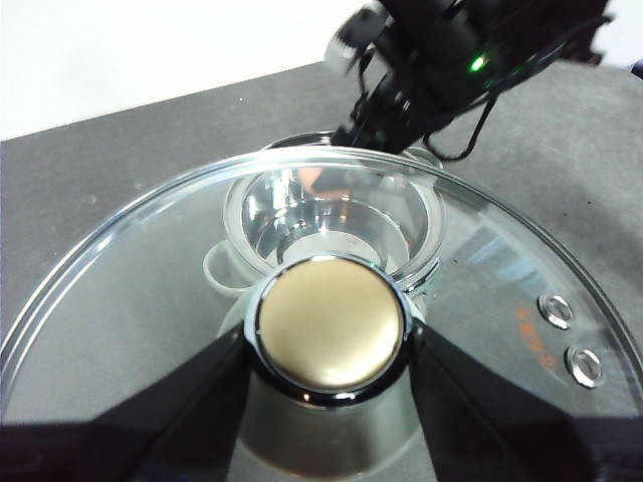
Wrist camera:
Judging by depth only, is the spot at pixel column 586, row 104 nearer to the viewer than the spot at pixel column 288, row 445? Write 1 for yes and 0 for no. 0
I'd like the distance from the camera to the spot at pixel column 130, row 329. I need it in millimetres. Roughly 528 mm from the viewpoint.
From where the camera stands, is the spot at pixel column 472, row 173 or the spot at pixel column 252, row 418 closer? The closer one is the spot at pixel column 252, row 418.
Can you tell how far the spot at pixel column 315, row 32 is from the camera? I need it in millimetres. Somewhere near 866 mm.
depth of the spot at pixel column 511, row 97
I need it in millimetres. The spot at pixel column 511, row 97 sits about 850 mm away.
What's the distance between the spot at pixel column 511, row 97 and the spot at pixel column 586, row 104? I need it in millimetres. The distance is about 134 mm.
